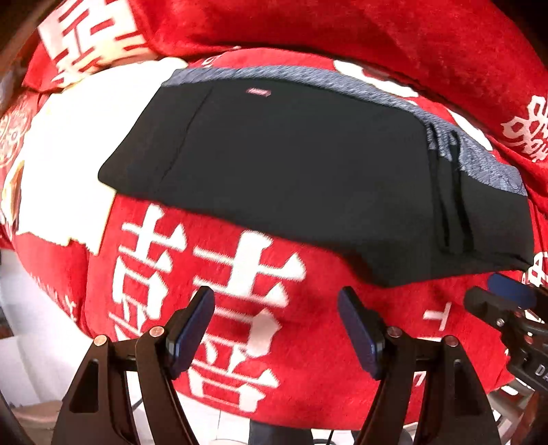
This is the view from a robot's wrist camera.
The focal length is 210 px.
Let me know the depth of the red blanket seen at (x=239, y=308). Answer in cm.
18.0 centimeters
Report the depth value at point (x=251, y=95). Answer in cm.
18.8 centimeters
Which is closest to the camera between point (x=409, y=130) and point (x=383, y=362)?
point (x=383, y=362)
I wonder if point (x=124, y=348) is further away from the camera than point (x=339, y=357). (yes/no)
no
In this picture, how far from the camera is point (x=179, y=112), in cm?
19.3 centimeters
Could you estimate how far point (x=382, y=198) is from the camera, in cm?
17.6 centimeters
